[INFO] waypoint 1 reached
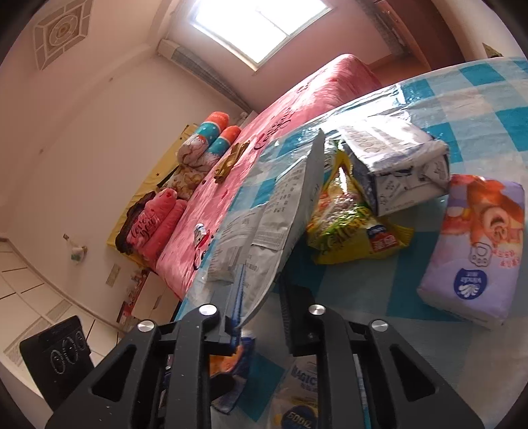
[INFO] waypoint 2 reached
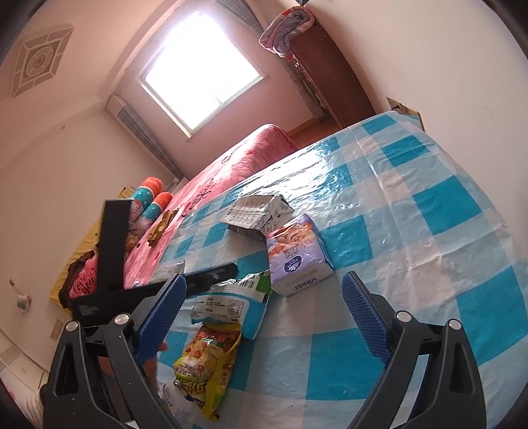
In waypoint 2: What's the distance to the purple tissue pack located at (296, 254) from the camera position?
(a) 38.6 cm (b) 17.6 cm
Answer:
b
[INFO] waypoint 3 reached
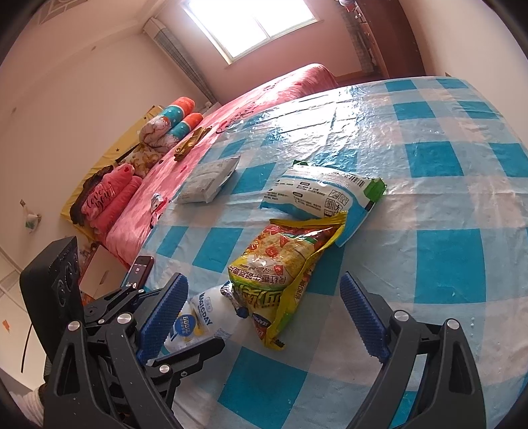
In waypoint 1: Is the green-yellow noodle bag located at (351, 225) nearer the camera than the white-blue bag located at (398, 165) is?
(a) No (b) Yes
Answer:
a
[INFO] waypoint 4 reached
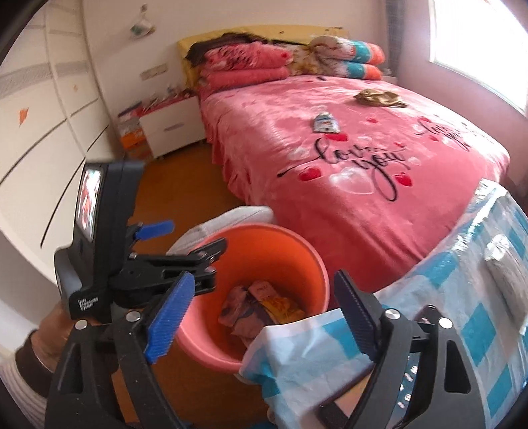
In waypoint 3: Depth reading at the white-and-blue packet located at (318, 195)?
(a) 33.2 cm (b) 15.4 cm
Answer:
b
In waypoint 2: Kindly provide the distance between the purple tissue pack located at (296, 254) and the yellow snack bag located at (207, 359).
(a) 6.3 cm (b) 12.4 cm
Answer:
b
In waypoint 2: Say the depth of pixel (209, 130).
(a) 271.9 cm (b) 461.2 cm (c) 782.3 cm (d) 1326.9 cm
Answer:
a
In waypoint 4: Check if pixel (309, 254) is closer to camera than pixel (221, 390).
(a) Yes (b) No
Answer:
a
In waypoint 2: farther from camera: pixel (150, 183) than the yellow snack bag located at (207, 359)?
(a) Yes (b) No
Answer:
a
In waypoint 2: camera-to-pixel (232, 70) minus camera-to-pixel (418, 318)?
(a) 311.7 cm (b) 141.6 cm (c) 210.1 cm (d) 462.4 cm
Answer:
c
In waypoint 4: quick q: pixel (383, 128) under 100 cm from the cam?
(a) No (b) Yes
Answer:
b
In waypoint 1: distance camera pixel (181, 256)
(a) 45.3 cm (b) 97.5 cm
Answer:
b
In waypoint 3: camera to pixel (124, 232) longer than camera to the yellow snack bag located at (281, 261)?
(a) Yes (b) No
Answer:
a
